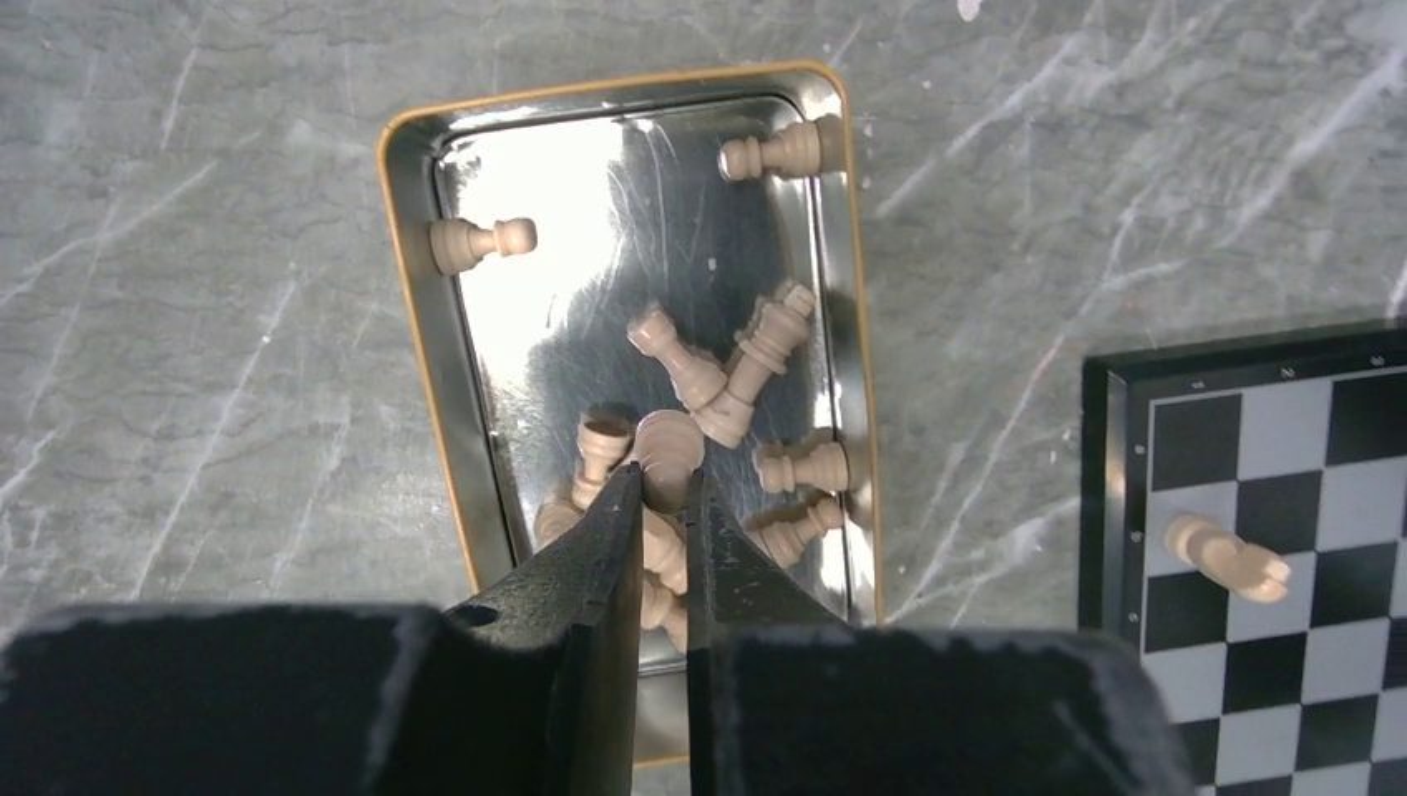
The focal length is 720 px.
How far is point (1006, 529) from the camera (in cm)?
26.1
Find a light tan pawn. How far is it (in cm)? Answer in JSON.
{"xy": [462, 241], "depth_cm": 20.6}
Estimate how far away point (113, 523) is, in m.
0.235
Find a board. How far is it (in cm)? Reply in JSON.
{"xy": [1243, 430], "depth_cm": 24.1}
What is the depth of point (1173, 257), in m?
0.242
